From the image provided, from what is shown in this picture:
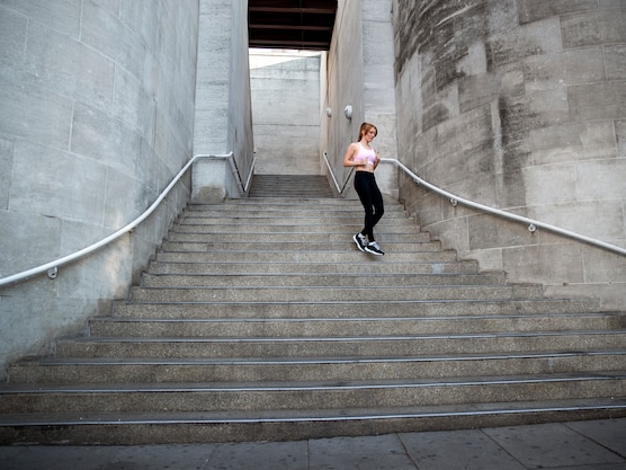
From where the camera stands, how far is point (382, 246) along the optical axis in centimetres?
582

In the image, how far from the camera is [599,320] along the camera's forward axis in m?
4.09

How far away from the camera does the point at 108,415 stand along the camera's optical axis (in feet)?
9.09

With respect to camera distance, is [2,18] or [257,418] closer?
[257,418]

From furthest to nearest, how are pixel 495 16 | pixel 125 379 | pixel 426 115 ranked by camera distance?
pixel 426 115
pixel 495 16
pixel 125 379

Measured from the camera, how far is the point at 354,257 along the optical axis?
543 centimetres

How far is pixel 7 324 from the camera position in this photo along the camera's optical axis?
325 centimetres

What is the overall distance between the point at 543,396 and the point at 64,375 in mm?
3468

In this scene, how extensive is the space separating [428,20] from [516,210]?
360cm

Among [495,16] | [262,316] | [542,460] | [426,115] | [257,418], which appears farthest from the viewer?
[426,115]

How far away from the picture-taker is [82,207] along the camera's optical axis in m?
3.93

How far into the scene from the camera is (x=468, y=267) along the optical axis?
17.6 ft

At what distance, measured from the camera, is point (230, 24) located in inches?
335

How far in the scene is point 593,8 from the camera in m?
4.95

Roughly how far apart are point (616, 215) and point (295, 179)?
10816mm

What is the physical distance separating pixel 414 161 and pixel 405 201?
77cm

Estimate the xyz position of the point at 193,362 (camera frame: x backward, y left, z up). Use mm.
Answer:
(-3208, 894, -951)

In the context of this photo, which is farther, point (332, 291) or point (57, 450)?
point (332, 291)

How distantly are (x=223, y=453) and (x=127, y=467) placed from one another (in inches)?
19.1

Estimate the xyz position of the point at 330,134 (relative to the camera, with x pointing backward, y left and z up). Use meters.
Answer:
(-14.59, -0.61, 3.45)

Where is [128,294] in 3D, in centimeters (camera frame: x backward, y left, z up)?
(-455, 193, -63)

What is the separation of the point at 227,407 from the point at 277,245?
307 centimetres
